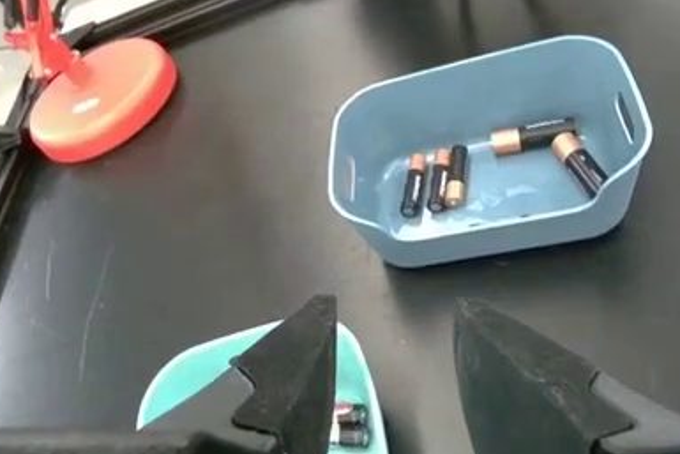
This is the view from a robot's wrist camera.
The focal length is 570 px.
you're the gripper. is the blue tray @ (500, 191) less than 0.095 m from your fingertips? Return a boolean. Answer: false
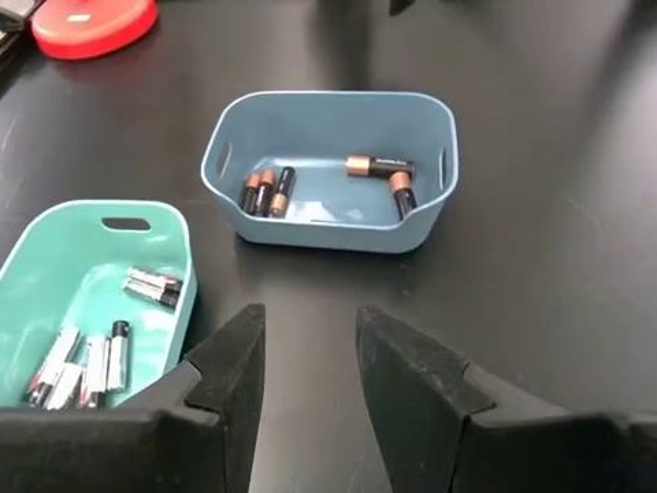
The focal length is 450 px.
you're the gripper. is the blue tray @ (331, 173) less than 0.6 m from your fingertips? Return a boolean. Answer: true
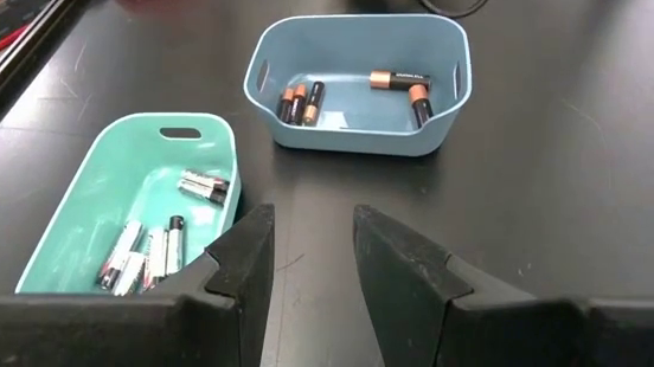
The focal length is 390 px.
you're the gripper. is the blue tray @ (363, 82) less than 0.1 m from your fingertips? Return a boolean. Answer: false
